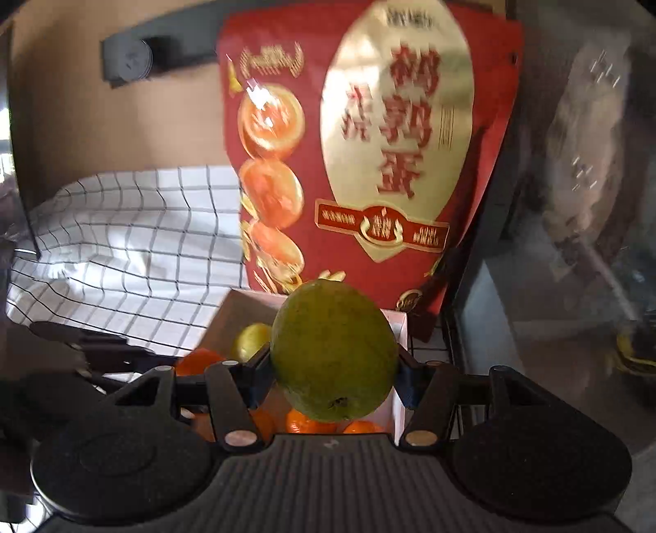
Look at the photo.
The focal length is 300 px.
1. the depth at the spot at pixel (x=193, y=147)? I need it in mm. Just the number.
355
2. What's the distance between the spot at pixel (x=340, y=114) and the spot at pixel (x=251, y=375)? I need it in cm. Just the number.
20.1
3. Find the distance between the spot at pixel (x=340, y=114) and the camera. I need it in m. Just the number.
0.214
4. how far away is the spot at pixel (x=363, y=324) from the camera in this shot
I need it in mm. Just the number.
106
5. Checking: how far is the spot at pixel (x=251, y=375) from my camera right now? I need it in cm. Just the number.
9.4
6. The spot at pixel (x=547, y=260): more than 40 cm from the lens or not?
no
